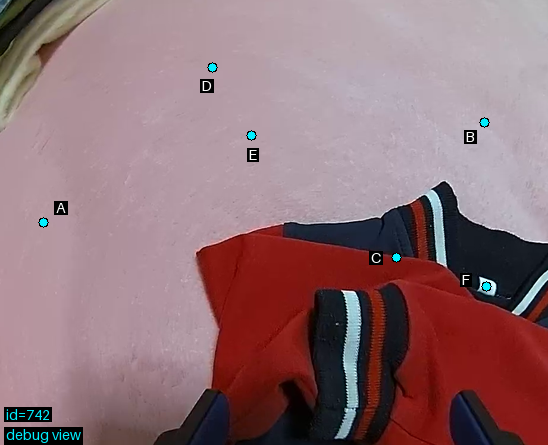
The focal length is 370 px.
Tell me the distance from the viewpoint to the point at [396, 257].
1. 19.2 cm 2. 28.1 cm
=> 1
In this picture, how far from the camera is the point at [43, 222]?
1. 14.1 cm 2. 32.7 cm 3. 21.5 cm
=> 3
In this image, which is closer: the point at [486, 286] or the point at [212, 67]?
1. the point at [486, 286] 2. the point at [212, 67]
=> 1
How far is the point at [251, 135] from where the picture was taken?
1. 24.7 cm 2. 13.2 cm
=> 1
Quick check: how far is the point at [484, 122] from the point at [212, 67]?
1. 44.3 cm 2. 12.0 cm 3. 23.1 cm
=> 3
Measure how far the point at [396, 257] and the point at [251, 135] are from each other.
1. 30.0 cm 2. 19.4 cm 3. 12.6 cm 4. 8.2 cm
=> 3
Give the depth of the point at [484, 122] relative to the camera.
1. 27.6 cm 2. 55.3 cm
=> 1
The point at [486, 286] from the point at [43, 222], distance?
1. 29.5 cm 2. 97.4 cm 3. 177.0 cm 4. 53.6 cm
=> 1
